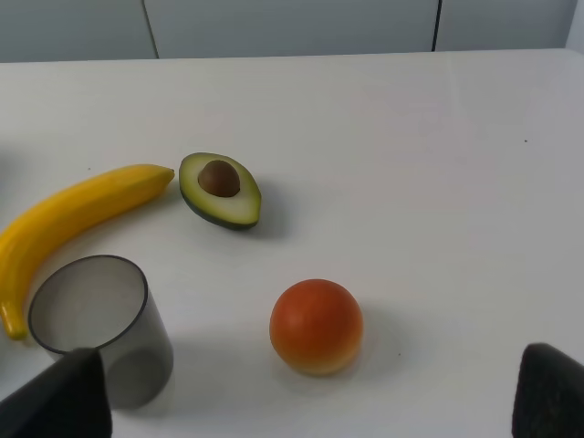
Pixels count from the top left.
The depth at the point at x=568, y=27 is 751 mm.
The estimated depth of the point at x=422, y=63 from the camera is 660 mm.
The depth of the point at x=5, y=61 is 875 mm.
The distance from the point at x=568, y=27 to the point at x=151, y=247 is 627 mm.
